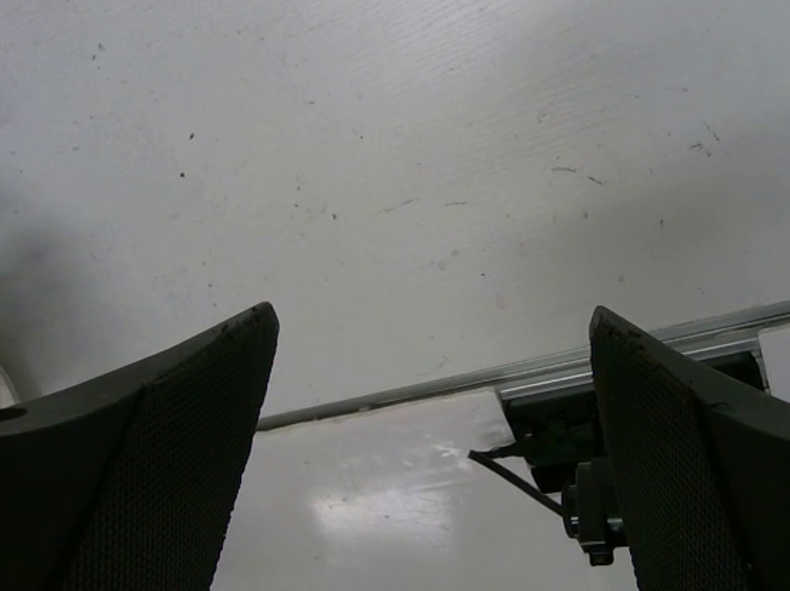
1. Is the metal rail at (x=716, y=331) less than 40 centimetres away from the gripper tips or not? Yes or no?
Yes
